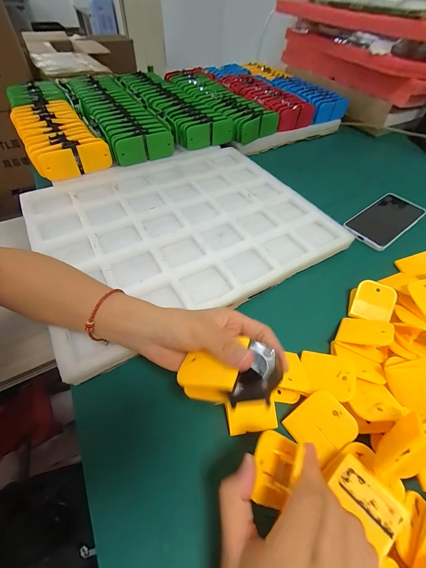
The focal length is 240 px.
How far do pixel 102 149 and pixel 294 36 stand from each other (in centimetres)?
80.2

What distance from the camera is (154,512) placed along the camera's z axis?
22.0cm

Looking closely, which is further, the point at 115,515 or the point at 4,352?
the point at 4,352

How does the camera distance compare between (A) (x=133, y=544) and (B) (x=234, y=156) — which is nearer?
(A) (x=133, y=544)

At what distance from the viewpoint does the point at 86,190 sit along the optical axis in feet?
1.420

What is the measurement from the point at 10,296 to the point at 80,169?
29.8 centimetres

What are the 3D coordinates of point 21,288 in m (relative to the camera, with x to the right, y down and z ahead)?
(-0.191, 0.005, 0.244)

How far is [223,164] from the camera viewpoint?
1.664 ft

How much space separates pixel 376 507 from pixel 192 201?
0.431 meters

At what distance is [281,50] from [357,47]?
0.373 meters

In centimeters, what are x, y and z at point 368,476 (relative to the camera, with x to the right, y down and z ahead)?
(12.2, 15.2, 19.3)

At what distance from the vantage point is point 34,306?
0.249 m

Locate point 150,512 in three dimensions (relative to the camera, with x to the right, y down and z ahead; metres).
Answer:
(-0.056, 0.205, 0.219)

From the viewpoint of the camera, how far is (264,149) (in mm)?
613

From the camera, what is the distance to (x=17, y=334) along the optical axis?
397 mm

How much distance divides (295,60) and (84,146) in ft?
2.593

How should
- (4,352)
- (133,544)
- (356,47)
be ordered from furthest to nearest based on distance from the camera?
(356,47) → (4,352) → (133,544)

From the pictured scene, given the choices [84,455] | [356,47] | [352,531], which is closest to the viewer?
[352,531]

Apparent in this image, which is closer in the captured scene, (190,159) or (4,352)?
(4,352)

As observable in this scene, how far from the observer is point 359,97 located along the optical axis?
2.228 ft

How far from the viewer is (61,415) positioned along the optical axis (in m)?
0.577

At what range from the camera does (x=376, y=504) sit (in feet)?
0.597

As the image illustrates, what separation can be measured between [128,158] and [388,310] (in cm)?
51.4
